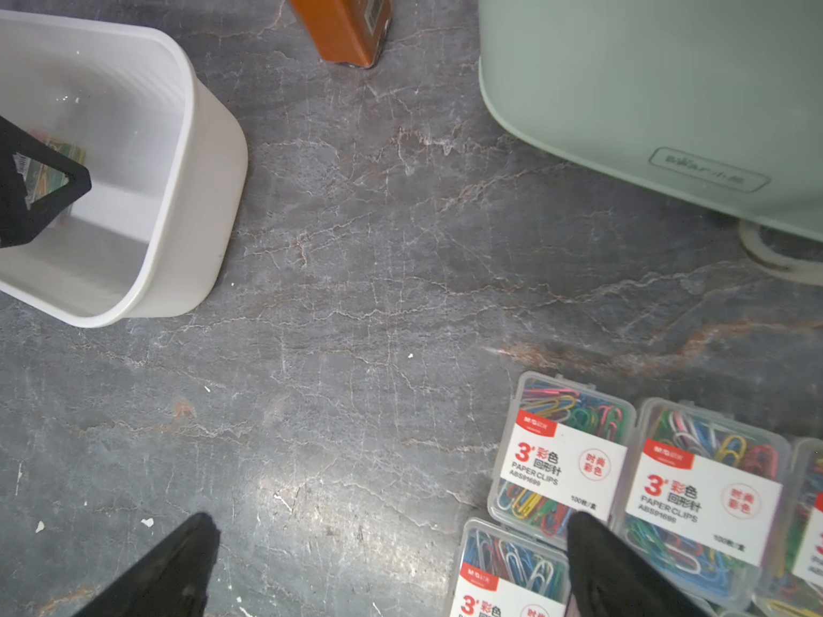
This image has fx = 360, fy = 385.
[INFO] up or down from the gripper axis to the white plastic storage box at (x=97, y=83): up
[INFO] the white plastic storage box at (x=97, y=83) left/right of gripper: left
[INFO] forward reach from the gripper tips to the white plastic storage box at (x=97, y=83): 26.2 cm
